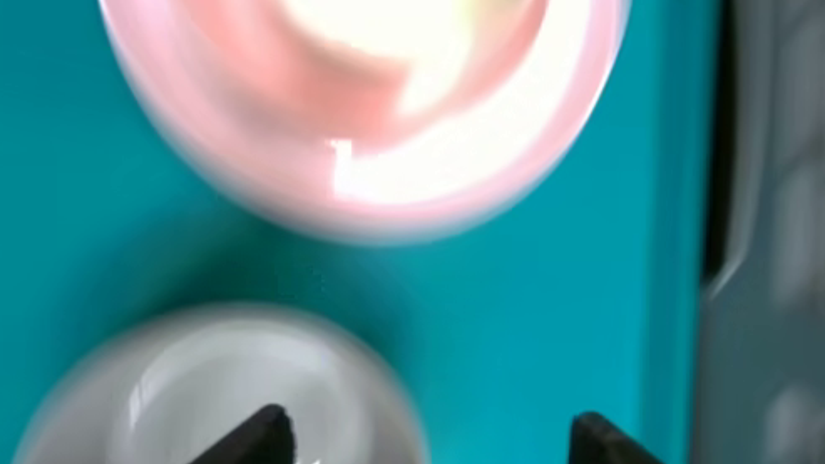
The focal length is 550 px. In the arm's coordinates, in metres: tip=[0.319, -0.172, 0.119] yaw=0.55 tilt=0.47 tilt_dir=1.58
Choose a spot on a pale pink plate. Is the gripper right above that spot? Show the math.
Pale pink plate: at (404, 191)
Going straight down, the gripper lands at: (352, 311)
Offset right in the image ≈ 0.017 m
Offset up in the image ≈ 0.046 m
Image right, in the arm's axes = (cos(yaw), sin(yaw)) = (cos(0.55), sin(0.55)) = (0.853, 0.523)
Image up, in the arm's axes = (-sin(yaw), cos(yaw)) = (-0.523, 0.853)
Move = offset right × image right + offset up × image up = 0.017 × (0.853, 0.523) + 0.046 × (-0.523, 0.853) = (-0.010, 0.048) m
Goal = tip + move = (0.319, -0.172) + (-0.010, 0.048) = (0.309, -0.124) m
Distance to move = √((-0.010)² + 0.048²) = 0.049 m
Lined up (within 0.02 m)? 0.049 ≥ 0.02, so no
